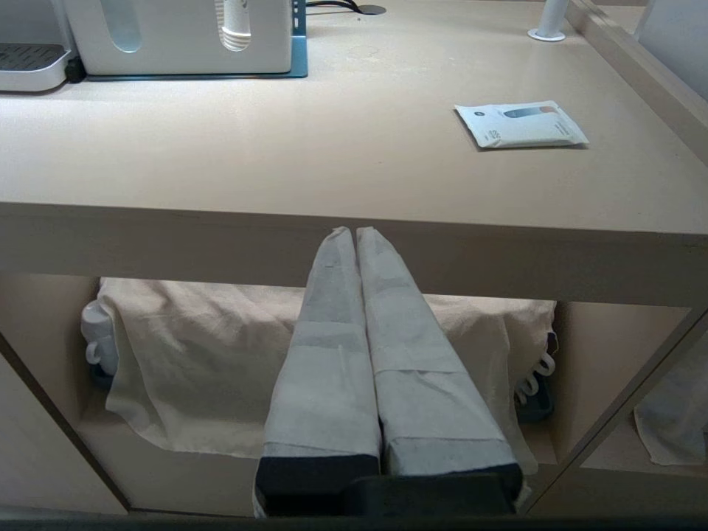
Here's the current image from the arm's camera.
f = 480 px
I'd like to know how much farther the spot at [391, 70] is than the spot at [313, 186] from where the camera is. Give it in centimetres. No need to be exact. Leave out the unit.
21
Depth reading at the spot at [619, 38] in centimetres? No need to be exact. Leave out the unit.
73
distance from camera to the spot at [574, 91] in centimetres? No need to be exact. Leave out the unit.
64
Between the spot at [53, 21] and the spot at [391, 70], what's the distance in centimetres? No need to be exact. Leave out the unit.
46
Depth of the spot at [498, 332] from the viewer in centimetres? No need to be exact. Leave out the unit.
73
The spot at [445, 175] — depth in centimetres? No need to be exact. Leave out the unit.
49
